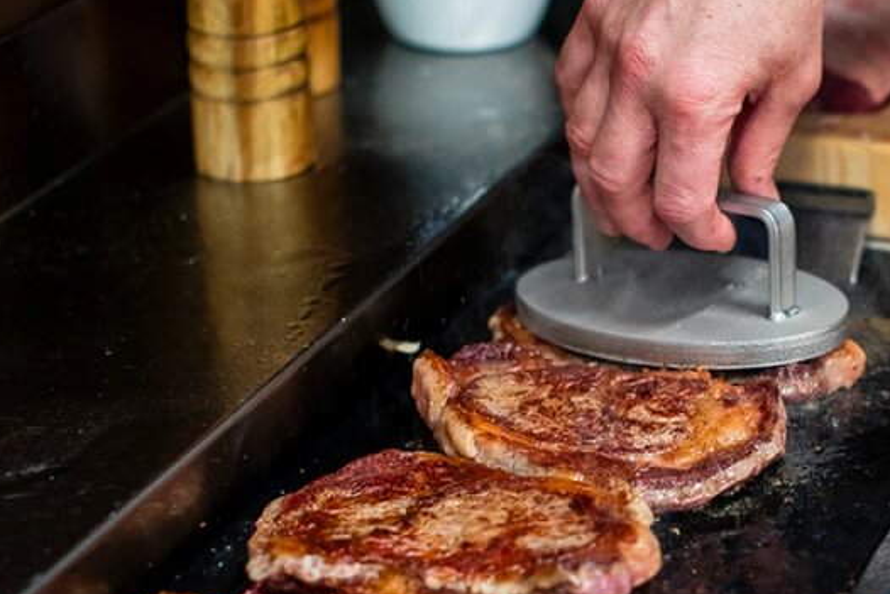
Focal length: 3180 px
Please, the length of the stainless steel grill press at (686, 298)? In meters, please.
About 0.16 m.
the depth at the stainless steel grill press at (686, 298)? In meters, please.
The depth is 1.57 m.
